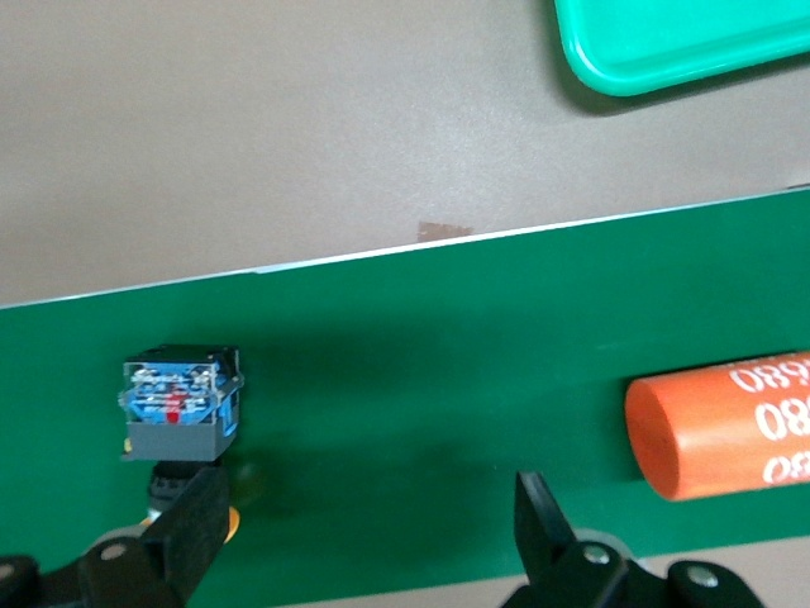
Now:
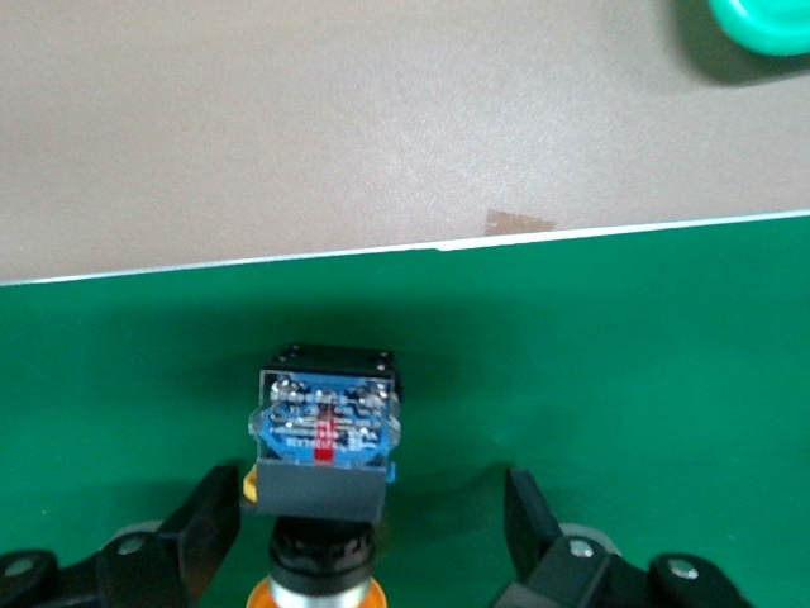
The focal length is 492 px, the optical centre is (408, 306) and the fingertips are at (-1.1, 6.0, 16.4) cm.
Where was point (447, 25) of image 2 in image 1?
[377, 81]
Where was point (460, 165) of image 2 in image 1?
[394, 188]
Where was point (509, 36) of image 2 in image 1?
[426, 86]
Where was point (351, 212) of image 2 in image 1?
[312, 229]
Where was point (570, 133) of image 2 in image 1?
[479, 158]
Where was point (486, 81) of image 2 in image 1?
[411, 122]
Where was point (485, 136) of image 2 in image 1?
[412, 164]
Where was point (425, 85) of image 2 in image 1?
[364, 128]
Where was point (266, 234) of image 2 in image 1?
[246, 251]
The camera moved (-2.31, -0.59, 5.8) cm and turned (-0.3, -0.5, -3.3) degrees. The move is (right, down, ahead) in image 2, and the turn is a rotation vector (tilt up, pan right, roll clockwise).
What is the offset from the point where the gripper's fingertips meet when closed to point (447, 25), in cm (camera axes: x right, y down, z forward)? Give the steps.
Match in image 1: (377, 81)
Lens distortion: small
With the camera's turn undone = (377, 81) rotated by (0.3, 0.5, 3.3) degrees = (394, 77)
Parallax in x = 394 - 447 = -53 px
Pixels from centre = 394 - 408 = -14 px
Depth = (focal length * move right - pixels from centre * move ahead) / parallax = (492 * (-2.31) - (-14) * 5.8) / (-53) = (-1136.52 - (-81.2)) / (-53) = -1055.32 / (-53) = 19.9 cm
Right of the camera = (x - centre x) * depth / focal length = (447 - 408) * 19.9 / 492 = 1.6 cm
Down from the camera = (y - centre y) * depth / focal length = (25 - 306) * 19.9 / 492 = -11.4 cm
From the fingertips = (right, down, depth) - fingertips = (1.6, -11.4, 19.9) - (-1.1, 6.0, 16.4) = (2.7, -17.4, 3.5) cm
Would closing now pinch that exact spot? no
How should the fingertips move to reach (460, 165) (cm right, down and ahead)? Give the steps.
Match in image 1: (394, 188)
Lens distortion: small
With the camera's turn undone = (394, 188) rotated by (0.3, 0.5, 3.3) degrees = (405, 185)
Parallax in x = 405 - 460 = -55 px
Pixels from centre = 405 - 408 = -3 px
Depth = (focal length * move right - pixels from centre * move ahead) / parallax = (492 * (-2.31) - (-3) * 5.8) / (-55) = (-1136.52 - (-17.4)) / (-55) = -1119.12 / (-55) = 20.3 cm
Right of the camera = (x - centre x) * depth / focal length = (460 - 408) * 20.3 / 492 = 2.1 cm
Down from the camera = (y - centre y) * depth / focal length = (165 - 306) * 20.3 / 492 = -5.8 cm
From the fingertips = (right, down, depth) - fingertips = (2.1, -5.8, 20.3) - (-1.1, 6.0, 16.4) = (3.2, -11.8, 3.9) cm
Would closing now pinch that exact spot? no
